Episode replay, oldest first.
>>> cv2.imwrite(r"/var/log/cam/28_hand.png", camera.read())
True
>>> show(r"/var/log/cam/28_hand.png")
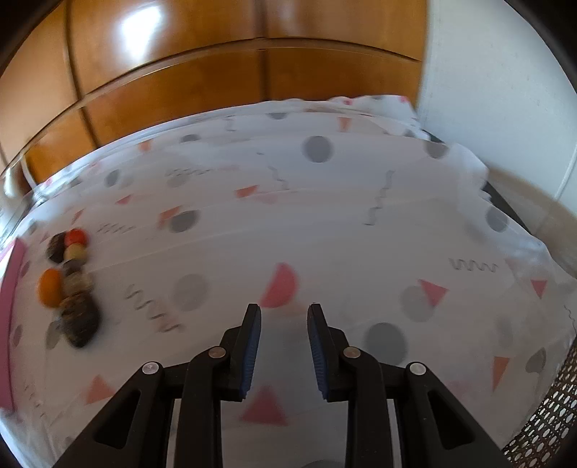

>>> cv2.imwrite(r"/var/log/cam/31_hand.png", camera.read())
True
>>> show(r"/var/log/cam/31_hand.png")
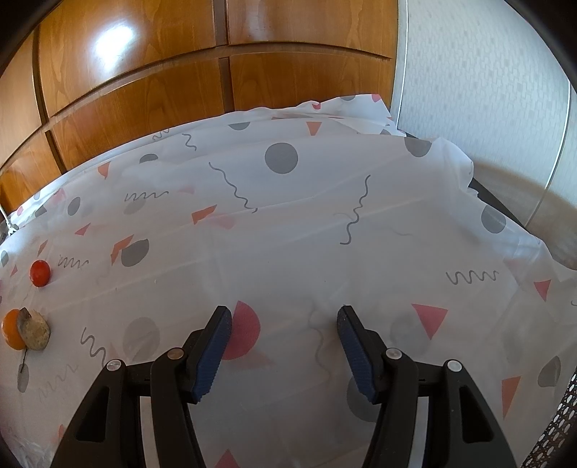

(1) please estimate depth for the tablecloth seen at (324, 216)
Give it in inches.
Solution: approx. 7 inches
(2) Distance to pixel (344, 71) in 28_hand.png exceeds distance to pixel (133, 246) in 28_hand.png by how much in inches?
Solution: approx. 6 inches
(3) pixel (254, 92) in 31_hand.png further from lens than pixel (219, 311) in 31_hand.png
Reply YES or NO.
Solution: YES
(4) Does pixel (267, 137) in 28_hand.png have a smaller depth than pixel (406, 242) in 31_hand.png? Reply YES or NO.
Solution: NO
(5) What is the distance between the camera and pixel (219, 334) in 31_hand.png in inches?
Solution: approx. 4 inches
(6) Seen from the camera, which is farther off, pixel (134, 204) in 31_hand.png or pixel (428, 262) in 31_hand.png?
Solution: pixel (134, 204) in 31_hand.png
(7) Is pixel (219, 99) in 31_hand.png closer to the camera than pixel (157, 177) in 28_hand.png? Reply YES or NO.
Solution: NO
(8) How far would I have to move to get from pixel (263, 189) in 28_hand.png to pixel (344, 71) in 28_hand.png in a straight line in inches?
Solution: approx. 14 inches
